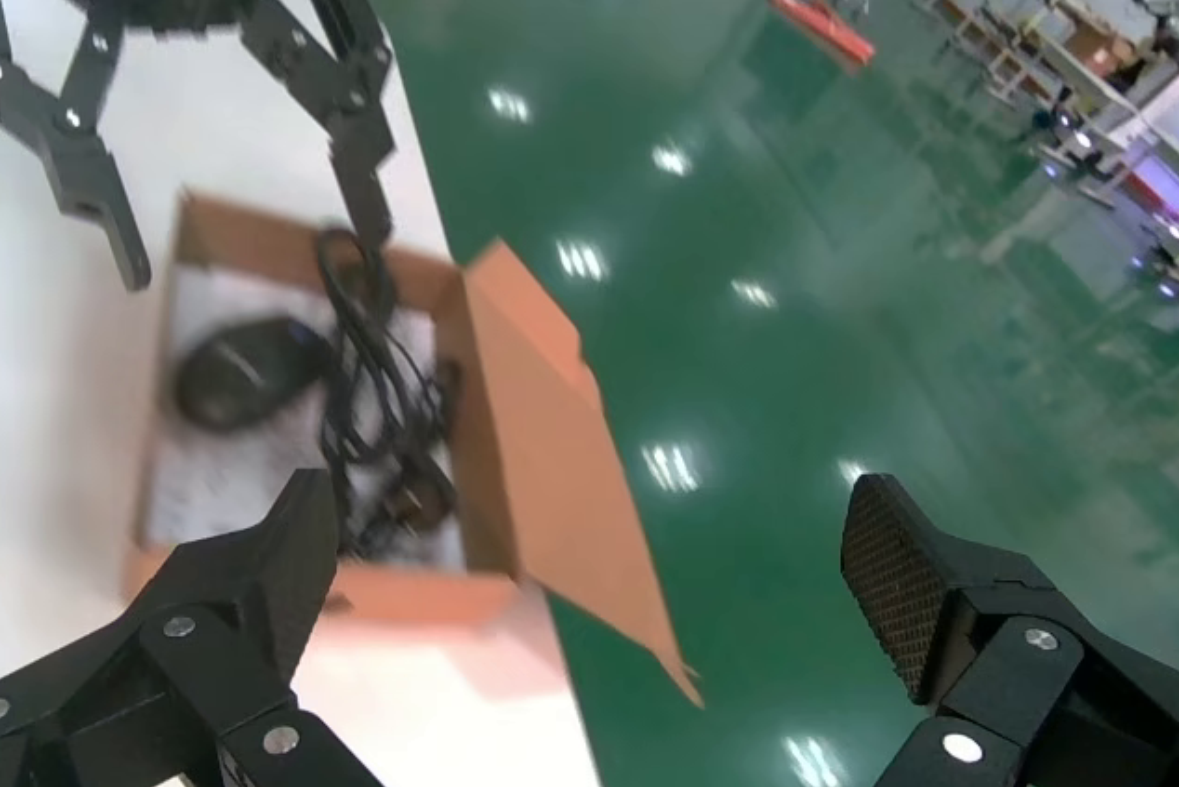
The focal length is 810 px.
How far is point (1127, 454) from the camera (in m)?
2.801
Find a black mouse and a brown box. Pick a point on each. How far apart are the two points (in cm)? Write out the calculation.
Black mouse: pixel (253, 365), depth ≈ 41.4 cm
Brown box: pixel (549, 518), depth ≈ 45.4 cm
Difference in the image plane ≈ 17.2 cm
Depth difference = 45.4 - 41.4 = 4.0 cm
Distance = √(difference in the image plane² + depth difference²) = √(17.2² + 4.0²) = 17.7 cm
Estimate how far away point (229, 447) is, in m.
0.421
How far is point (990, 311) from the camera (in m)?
2.979
